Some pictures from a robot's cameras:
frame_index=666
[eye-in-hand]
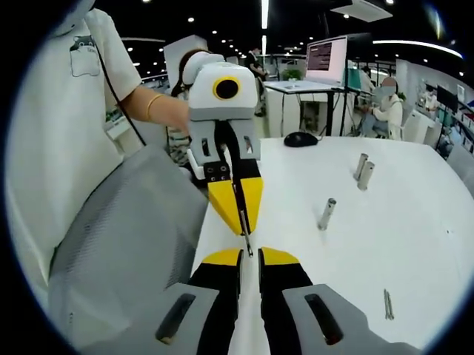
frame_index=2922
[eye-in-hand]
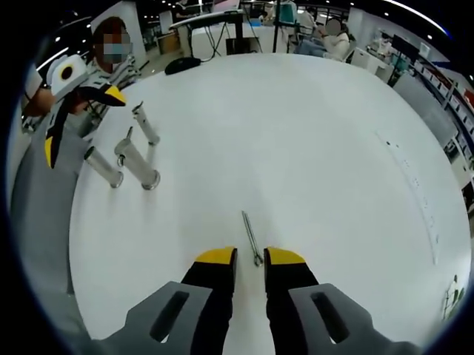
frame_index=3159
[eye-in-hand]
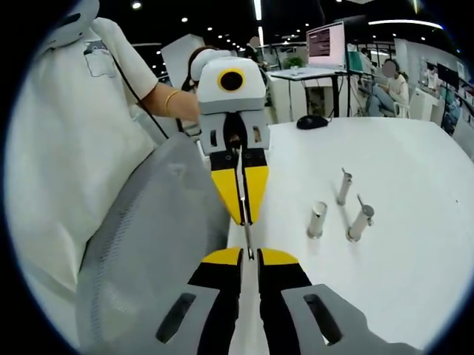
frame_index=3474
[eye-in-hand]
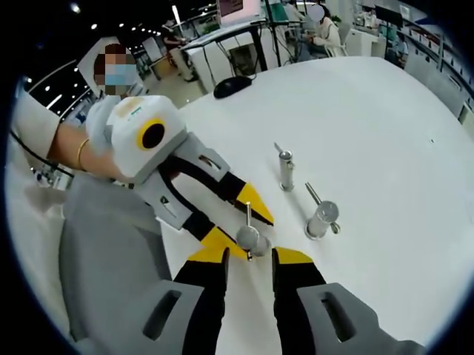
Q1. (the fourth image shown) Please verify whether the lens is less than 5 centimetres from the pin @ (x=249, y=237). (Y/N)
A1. N.

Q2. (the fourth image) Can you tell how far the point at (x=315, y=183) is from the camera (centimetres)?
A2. About 19.2 centimetres.

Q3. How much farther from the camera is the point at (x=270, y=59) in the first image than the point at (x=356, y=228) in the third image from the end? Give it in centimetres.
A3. 378.8 centimetres.

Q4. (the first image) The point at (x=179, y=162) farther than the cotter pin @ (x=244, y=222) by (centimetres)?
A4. About 71.3 centimetres.

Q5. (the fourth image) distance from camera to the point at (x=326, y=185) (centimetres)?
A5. About 18.7 centimetres.

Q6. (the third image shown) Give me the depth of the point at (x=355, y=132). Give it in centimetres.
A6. About 39.0 centimetres.

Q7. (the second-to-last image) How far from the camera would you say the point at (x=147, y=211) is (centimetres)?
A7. About 19.6 centimetres.

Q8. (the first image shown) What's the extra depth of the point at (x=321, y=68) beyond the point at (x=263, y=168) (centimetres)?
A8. About 14.5 centimetres.

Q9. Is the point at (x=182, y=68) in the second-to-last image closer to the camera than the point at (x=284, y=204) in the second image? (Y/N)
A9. N.

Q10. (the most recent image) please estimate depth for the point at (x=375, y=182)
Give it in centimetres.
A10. About 16.6 centimetres.

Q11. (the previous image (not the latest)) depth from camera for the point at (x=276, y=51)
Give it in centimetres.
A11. About 346.5 centimetres.

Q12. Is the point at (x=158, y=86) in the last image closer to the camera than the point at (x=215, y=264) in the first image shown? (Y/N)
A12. N.

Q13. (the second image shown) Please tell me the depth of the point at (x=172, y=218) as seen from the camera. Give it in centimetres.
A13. About 14.2 centimetres.

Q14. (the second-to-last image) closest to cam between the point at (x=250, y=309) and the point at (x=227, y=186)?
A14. The point at (x=227, y=186).

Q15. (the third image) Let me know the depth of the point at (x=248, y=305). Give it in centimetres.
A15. About 15.6 centimetres.

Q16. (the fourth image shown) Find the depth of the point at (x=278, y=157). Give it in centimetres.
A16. About 22.9 centimetres.

